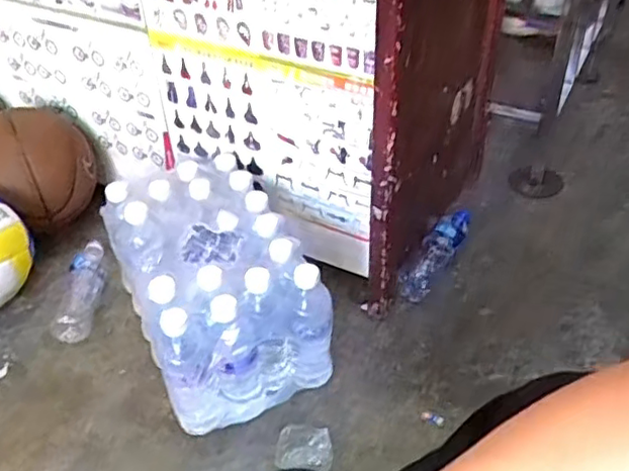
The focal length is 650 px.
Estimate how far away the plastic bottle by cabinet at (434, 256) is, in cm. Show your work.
Opposite edges: (464, 210), (404, 299)
True size ≈ 18.8 cm
Size in the image = √((464 - 404)² + (299 - 210)²) = 107 px
Depth = focal length · true size / size in the image = 650 · 18.8 / 107 = 114.2 cm
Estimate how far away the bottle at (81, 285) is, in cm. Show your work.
Opposite edges: (98, 241), (66, 342)
True size ≈ 18.1 cm
Size in the image = √((98 - 66)² + (342 - 241)²) = 106 px
Depth = focal length · true size / size in the image = 650 · 18.1 / 106 = 111.0 cm
